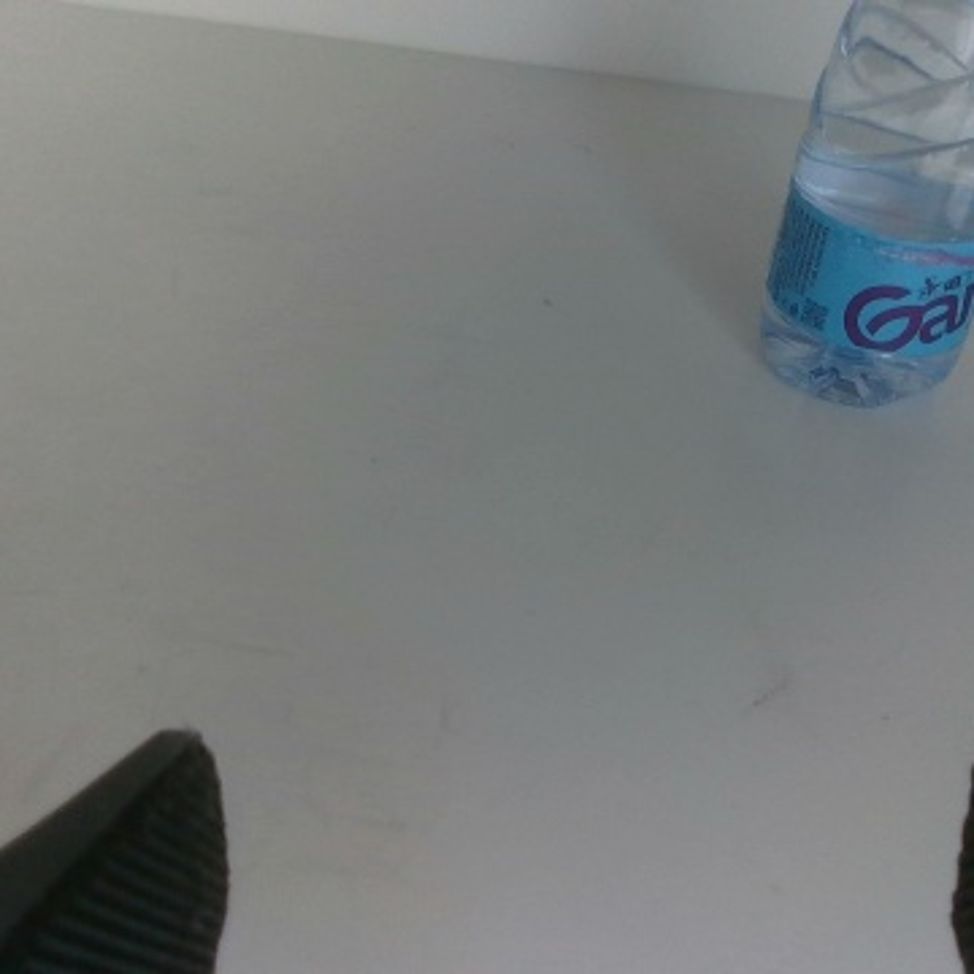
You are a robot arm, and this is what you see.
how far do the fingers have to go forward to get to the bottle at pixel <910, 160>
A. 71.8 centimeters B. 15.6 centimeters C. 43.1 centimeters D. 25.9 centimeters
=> D
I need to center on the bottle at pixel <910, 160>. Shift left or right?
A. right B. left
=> A
